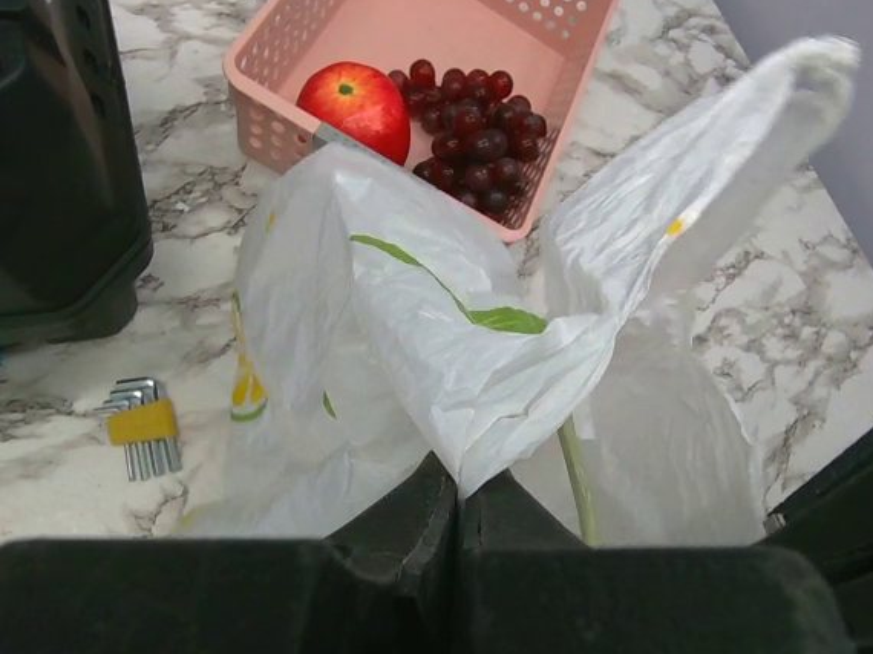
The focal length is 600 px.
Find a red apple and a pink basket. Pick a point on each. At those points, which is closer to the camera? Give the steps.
Red apple: pixel (353, 97), depth ~ 38.1 cm
Pink basket: pixel (542, 39), depth ~ 56.2 cm
Comparison: 38.1 < 56.2
Closer: red apple
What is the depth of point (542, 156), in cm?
44.0
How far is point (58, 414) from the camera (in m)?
0.336
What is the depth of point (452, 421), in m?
0.109
